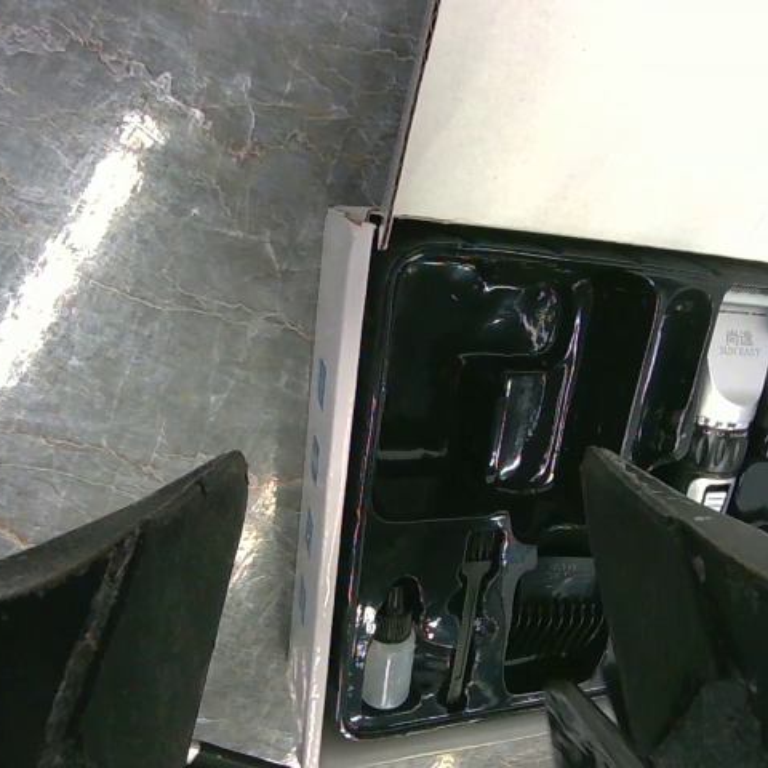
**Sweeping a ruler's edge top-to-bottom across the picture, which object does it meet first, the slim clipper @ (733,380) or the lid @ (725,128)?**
The lid

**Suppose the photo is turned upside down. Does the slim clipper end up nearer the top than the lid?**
Yes

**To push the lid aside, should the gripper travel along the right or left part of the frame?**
Right

